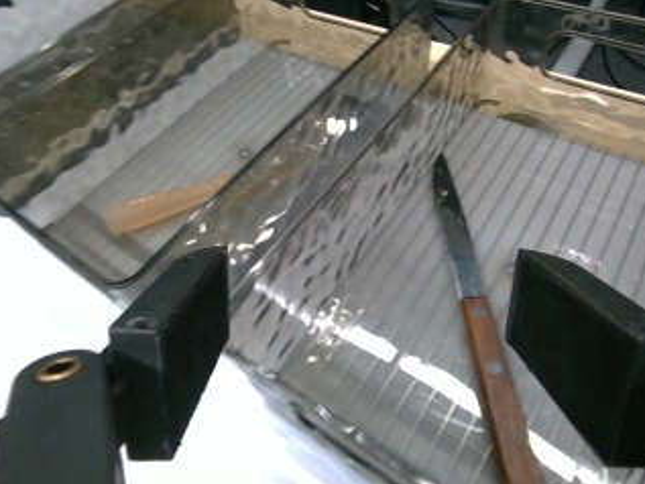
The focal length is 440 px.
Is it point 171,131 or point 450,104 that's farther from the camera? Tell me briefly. That would be point 171,131.
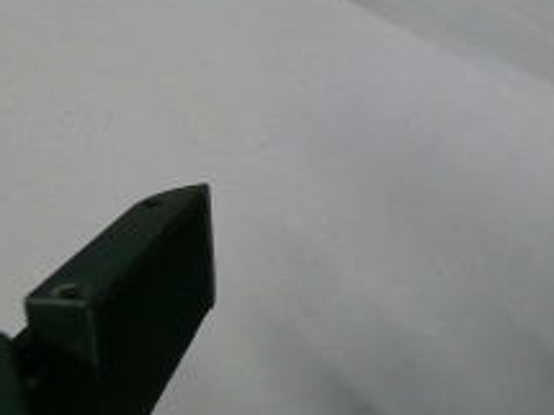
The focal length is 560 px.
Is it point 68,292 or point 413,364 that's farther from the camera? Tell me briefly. That would be point 413,364.
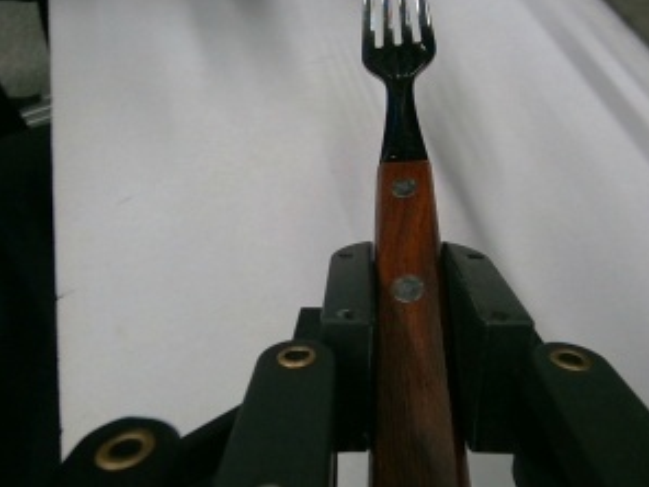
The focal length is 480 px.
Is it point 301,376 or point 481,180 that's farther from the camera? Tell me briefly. That would be point 481,180.
